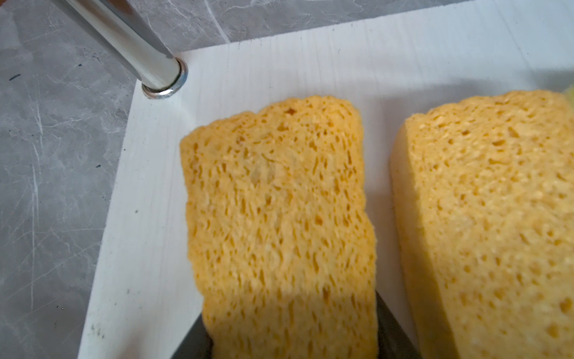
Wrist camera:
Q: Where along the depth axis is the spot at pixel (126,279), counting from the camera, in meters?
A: 0.135 meters.
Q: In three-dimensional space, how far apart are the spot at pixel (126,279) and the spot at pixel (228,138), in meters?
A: 0.098 meters.
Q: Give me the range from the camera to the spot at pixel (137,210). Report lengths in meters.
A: 0.145 meters.
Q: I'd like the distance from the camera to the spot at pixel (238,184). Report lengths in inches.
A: 3.0 inches.
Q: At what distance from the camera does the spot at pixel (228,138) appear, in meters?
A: 0.078 meters.
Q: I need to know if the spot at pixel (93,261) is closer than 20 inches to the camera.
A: Yes.
